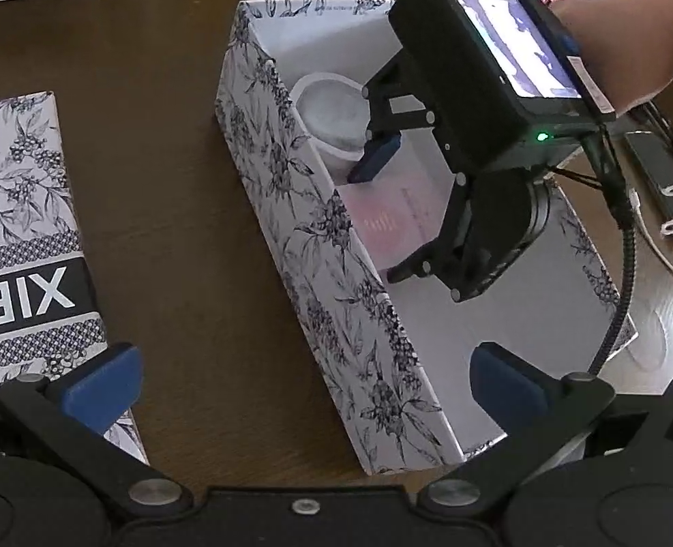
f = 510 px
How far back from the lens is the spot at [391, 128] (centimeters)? ~28.4 cm.
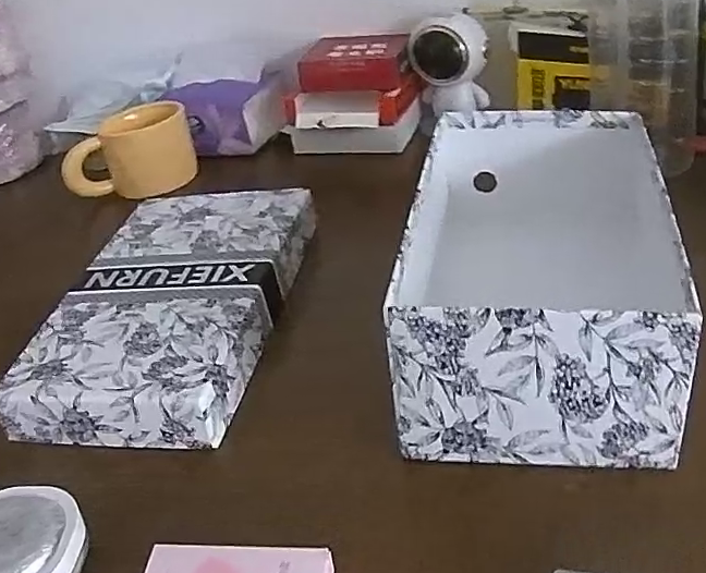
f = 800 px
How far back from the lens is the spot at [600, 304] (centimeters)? ~51.4 cm.
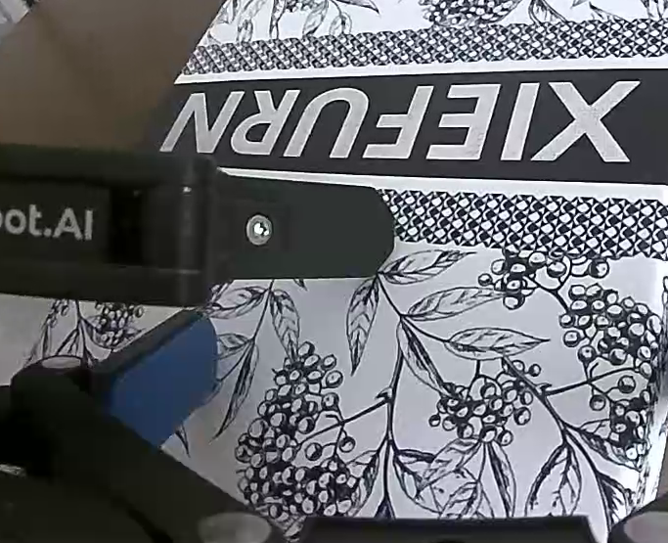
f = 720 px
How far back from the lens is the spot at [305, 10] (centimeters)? ~18.3 cm.
